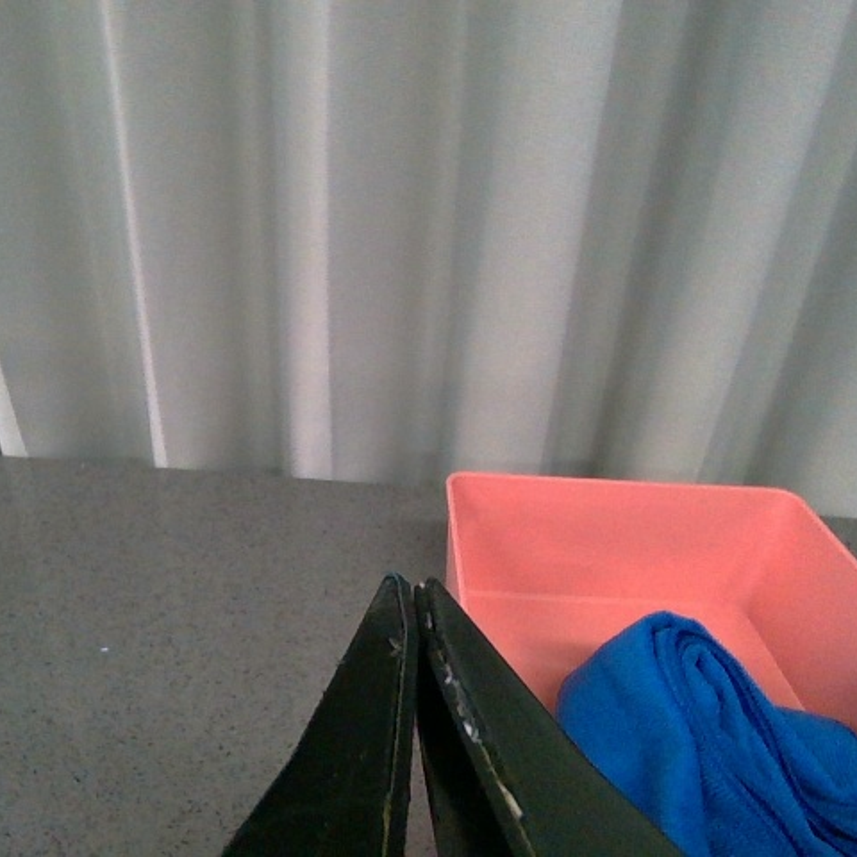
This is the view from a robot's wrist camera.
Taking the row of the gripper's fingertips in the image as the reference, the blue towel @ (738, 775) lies below it.
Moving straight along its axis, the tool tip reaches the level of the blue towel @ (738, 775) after 12.6 cm.
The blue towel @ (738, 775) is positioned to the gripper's right.
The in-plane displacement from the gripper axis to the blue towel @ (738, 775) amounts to 17.6 cm to the right and 22.6 cm down.
